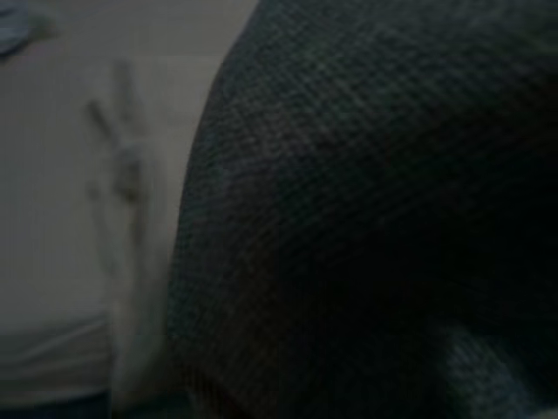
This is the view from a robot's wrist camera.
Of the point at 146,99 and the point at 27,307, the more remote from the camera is the point at 146,99.
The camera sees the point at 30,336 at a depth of 13.0 inches.
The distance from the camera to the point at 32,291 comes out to 13.7 inches.
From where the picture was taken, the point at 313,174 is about 2.6 inches away.
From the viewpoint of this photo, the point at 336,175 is 2.5 inches away.
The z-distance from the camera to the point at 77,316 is 13.3 inches.
